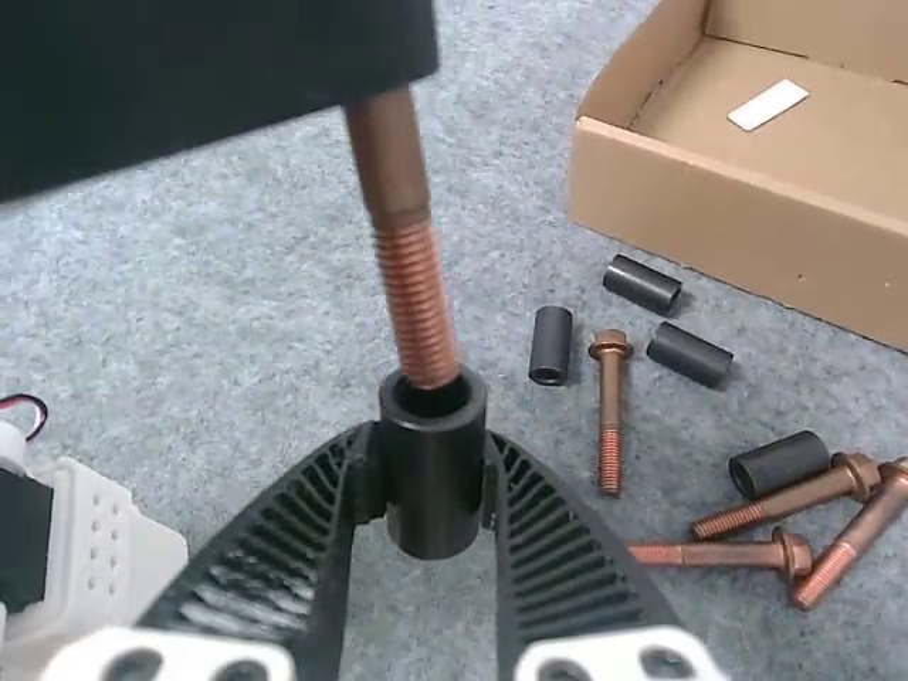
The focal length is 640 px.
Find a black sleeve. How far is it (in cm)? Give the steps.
Pixel: (432, 475)
Endpoints: (380, 463), (483, 463)
Span in pixels = 483 - 380 = 103 px
Real span ≈ 2.0 cm
Distance = focal length × real span / span in pixels = 640 × 2.0 / 103 = 12.4 cm
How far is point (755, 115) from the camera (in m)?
0.37
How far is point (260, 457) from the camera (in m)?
0.29
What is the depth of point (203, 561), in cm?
8.9
